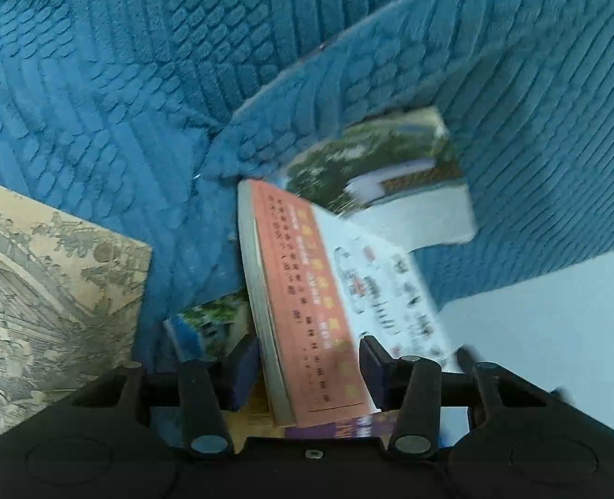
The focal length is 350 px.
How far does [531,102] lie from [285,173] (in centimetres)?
16.8

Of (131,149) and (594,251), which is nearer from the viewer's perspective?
(131,149)

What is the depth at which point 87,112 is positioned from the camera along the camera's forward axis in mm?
163

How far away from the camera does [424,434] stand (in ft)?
0.202

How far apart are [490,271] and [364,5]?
0.314 meters

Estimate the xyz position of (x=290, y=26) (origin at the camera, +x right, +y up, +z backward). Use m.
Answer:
(-0.010, 0.126, -0.167)

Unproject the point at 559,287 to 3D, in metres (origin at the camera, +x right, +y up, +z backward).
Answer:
(0.358, -0.051, -0.396)

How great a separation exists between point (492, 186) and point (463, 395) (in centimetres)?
20.9

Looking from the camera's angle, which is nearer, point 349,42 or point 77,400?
point 77,400

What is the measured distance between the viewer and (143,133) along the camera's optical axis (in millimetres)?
188

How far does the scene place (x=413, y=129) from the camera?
0.676ft

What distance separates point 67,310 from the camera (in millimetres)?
132

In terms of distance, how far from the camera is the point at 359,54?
0.520 ft

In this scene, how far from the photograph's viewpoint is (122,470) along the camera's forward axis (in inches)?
1.80

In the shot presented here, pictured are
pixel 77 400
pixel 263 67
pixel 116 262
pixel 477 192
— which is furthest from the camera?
pixel 477 192

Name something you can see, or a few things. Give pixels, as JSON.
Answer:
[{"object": "orange-spined book", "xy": [296, 311]}]

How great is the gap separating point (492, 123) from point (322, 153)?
114 millimetres

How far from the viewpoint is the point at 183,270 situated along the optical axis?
19.8 centimetres
